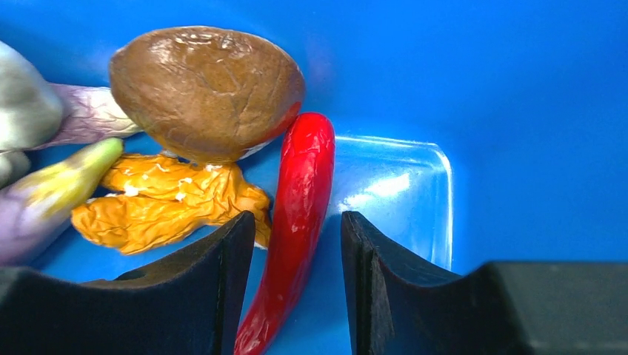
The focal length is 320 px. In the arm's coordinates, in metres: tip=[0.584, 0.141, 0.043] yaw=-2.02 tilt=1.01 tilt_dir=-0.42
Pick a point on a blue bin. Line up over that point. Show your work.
Blue bin: at (469, 90)
Where the gripper would land: (296, 217)
Error right in the image ≈ 0.070 m
Error up in the image ≈ 0.048 m
Image right, in the arm's axes = (cos(yaw), sin(yaw)) = (cos(-2.02), sin(-2.02)) = (-0.434, -0.901)
Image up, in the arm's axes = (-sin(yaw), cos(yaw)) = (0.901, -0.434)
Move = error right × image right + error up × image up = 0.070 × (-0.434, -0.901) + 0.048 × (0.901, -0.434) = (0.013, -0.084) m
Target = tip + move = (0.584, 0.141) + (0.013, -0.084) = (0.597, 0.057) m
Distance to move = √(0.013² + (-0.084)²) = 0.085 m
Already lined up (within 0.02 m)? 0.085 ≥ 0.02, so no
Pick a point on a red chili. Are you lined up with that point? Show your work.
Red chili: at (308, 148)
Where the gripper would land: (296, 217)
Error right in the image ≈ 0.006 m
Error up in the image ≈ 0.029 m
Image right, in the arm's axes = (cos(yaw), sin(yaw)) = (cos(-2.02), sin(-2.02)) = (-0.434, -0.901)
Image up, in the arm's axes = (-sin(yaw), cos(yaw)) = (0.901, -0.434)
Move = error right × image right + error up × image up = 0.006 × (-0.434, -0.901) + 0.029 × (0.901, -0.434) = (0.024, -0.018) m
Target = tip + move = (0.584, 0.141) + (0.024, -0.018) = (0.608, 0.123) m
Distance to move = √(0.024² + (-0.018)²) = 0.030 m
Lined up (within 0.02 m)? 0.030 ≥ 0.02, so no
